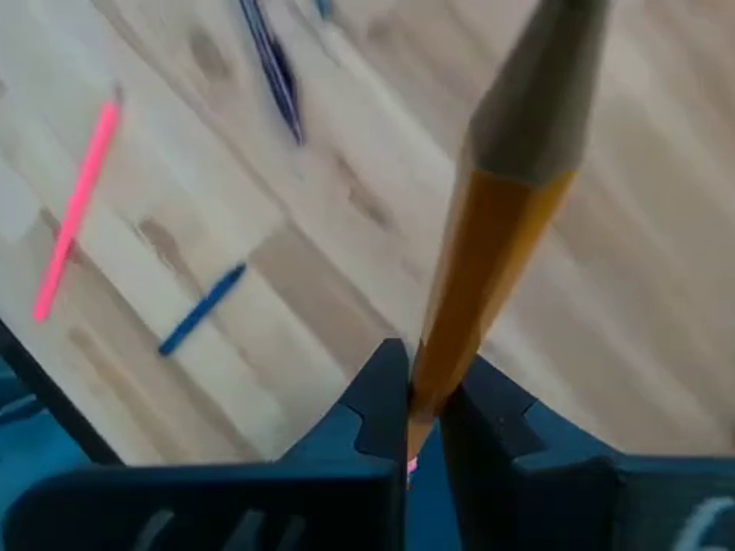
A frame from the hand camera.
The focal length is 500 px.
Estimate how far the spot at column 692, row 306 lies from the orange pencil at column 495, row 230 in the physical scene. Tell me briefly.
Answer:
I'd say 10.1 inches.
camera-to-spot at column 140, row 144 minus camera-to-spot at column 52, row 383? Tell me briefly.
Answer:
About -2.0 inches.
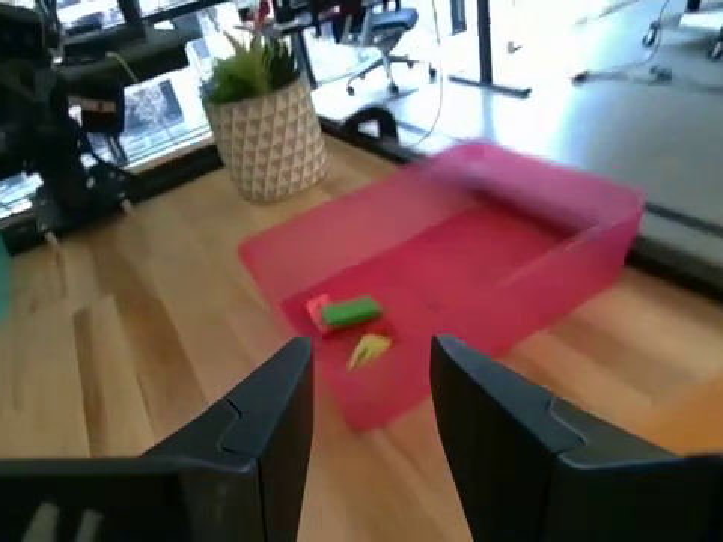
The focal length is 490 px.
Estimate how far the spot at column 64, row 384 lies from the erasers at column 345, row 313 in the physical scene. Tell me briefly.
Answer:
I'd say 9.9 inches.
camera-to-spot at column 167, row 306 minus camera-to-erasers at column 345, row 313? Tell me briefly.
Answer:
About 3.3 inches.
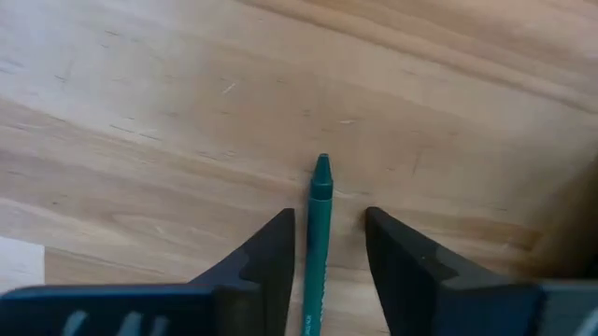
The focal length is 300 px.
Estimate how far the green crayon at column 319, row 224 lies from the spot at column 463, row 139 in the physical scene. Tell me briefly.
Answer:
I'd say 2.1 inches.
